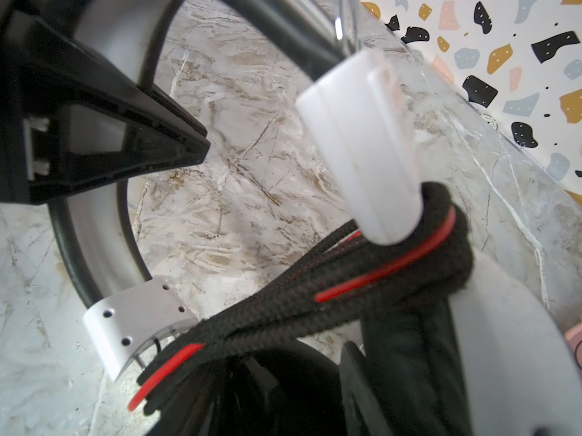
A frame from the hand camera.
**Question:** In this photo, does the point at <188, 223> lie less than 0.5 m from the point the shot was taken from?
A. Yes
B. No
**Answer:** A.

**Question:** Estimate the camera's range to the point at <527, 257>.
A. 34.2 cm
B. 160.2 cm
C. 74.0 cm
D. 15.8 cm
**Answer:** A.

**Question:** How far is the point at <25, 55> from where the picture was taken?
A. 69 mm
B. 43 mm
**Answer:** A.

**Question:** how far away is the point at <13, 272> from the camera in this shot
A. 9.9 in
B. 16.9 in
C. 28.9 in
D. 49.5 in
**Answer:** A.

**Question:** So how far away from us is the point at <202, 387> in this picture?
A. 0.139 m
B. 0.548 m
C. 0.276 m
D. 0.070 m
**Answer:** D.

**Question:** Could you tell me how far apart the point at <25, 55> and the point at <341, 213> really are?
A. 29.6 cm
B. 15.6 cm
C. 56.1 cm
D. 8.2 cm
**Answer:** A.

